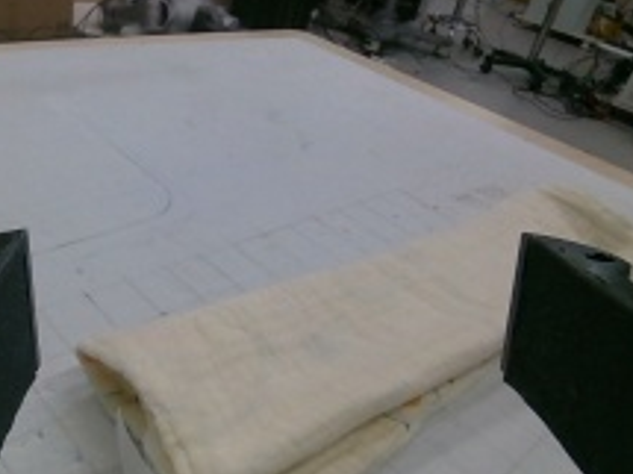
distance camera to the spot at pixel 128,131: 372mm
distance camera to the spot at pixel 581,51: 4080mm
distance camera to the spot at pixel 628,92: 3350mm
